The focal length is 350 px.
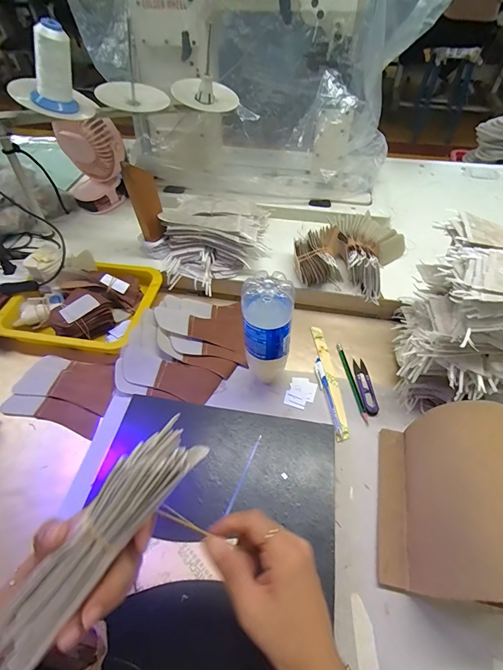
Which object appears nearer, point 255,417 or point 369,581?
point 369,581

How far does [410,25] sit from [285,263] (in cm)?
47.3

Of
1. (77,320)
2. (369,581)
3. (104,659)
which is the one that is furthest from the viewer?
(77,320)

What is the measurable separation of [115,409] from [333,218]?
21.17 inches

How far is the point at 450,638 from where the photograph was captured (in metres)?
0.360

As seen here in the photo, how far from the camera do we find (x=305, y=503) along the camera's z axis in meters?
0.424

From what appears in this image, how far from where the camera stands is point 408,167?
88.7 centimetres

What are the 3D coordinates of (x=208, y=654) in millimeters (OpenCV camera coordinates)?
(-42, 314, 341)

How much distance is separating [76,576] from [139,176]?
54.5cm

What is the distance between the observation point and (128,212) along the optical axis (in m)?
0.792

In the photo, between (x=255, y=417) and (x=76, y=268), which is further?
(x=76, y=268)

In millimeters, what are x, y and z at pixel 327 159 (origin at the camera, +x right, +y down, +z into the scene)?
(172, -395, 781)

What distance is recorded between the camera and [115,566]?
0.250 m

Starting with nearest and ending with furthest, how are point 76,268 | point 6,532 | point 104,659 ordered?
point 104,659 → point 6,532 → point 76,268

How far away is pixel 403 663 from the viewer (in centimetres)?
35.1

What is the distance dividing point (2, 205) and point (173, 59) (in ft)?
1.474

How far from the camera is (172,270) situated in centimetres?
66.2

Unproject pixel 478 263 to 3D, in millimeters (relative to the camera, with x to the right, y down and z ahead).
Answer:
(260, -82, 397)

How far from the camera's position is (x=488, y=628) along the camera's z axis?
363mm

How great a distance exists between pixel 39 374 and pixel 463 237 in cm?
64.4

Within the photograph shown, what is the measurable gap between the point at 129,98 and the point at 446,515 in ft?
2.645

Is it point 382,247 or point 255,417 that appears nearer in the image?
point 255,417

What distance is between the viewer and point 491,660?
0.348 meters
